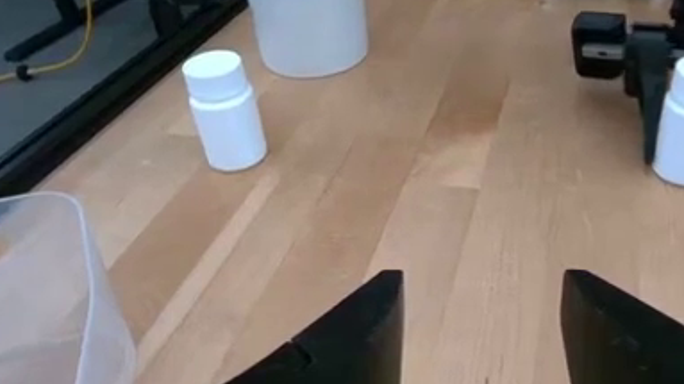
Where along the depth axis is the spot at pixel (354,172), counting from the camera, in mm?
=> The camera is 372 millimeters from the spot at pixel (354,172).
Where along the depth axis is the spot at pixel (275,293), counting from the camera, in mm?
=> The camera is 302 millimeters from the spot at pixel (275,293).
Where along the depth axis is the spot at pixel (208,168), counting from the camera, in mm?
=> The camera is 394 millimeters from the spot at pixel (208,168).
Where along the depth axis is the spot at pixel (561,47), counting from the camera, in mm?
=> The camera is 477 millimeters from the spot at pixel (561,47).
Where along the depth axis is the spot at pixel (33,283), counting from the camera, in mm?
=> The camera is 331 millimeters from the spot at pixel (33,283).
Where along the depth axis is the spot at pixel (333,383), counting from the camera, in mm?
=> The camera is 64 millimeters from the spot at pixel (333,383).
